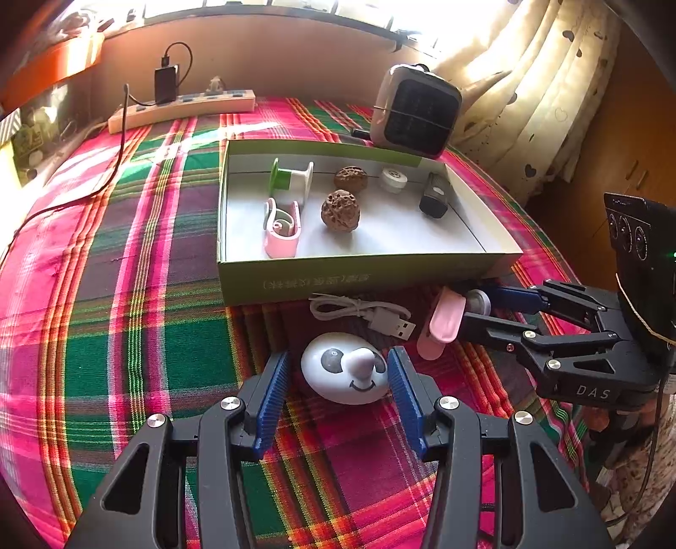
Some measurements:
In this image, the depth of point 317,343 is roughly 0.122 m.
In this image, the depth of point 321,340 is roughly 0.124 m.
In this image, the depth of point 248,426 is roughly 0.069 m.
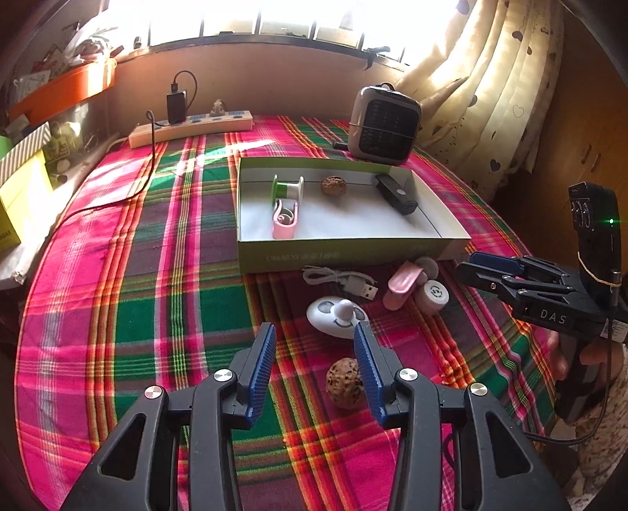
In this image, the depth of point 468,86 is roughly 0.449 m.
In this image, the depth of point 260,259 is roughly 0.178 m.
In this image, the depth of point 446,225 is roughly 0.263 m.
